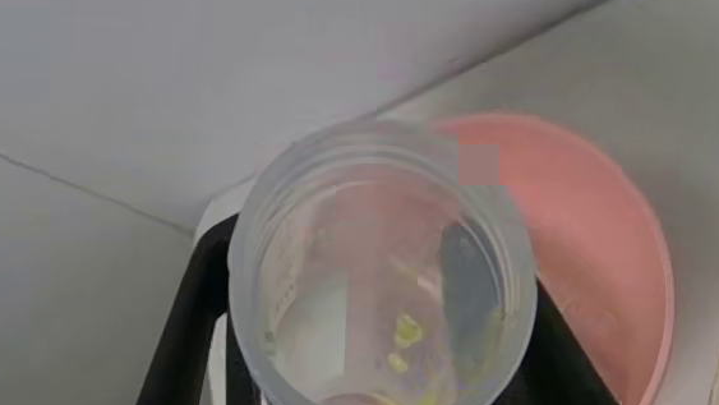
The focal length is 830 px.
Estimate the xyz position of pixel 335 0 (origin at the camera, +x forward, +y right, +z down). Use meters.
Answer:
(0.354, -0.011, -0.084)

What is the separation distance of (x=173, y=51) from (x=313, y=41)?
0.205 feet

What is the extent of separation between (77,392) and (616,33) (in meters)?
0.515

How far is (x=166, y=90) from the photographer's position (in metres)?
0.382

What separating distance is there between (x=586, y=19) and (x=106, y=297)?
1.134 ft

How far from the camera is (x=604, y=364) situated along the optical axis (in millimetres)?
333

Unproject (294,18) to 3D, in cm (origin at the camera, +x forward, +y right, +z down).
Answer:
(35.8, -2.9, -7.8)

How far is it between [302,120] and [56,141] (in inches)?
4.84

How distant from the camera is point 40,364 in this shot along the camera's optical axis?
60.9cm

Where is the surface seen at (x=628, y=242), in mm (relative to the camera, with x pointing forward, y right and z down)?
(311, 98, 15)

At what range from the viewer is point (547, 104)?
395 millimetres

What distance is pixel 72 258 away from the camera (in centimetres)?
48.9

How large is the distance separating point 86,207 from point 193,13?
0.156m

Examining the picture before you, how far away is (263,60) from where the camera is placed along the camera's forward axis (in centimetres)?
38.0

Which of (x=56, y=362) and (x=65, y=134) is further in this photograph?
(x=56, y=362)

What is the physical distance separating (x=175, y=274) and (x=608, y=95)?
0.980ft

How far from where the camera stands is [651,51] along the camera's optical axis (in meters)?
0.377

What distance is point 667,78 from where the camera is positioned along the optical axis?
0.370m

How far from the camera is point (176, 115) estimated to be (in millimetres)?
399
